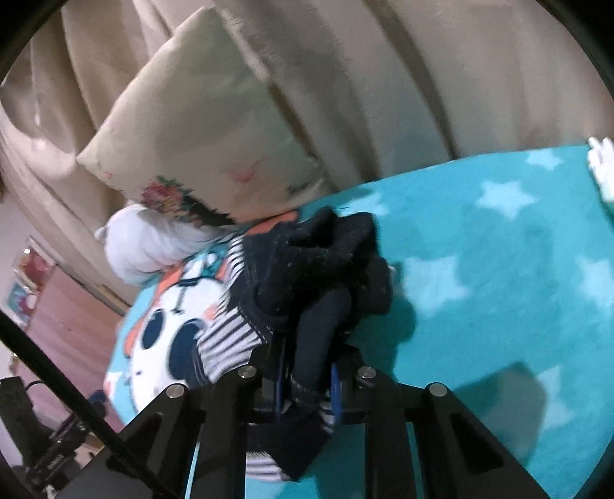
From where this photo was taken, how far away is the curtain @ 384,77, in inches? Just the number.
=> 6.3
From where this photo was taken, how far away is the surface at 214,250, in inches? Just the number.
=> 15.0
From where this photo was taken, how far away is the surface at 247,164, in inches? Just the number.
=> 9.3
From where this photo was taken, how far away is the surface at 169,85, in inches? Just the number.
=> 5.3
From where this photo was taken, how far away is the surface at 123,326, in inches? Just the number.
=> 19.3
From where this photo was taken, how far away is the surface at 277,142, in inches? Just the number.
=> 8.8
